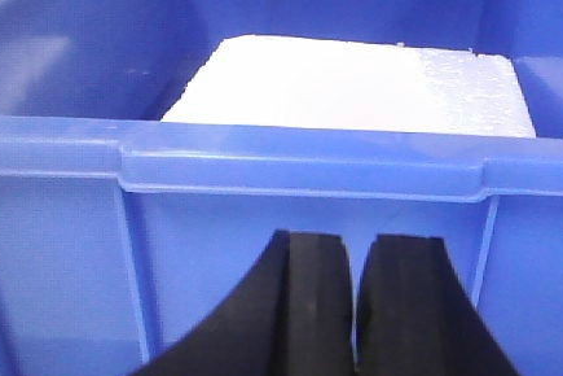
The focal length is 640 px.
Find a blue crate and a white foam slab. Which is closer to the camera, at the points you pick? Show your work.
Blue crate: at (326, 206), depth ~ 23.9 cm
White foam slab: at (353, 86), depth ~ 48.6 cm
Compare the depths: 23.9 < 48.6
Closer to the camera: blue crate
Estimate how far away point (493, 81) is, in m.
0.505
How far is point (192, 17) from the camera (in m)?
0.670
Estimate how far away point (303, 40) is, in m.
0.592
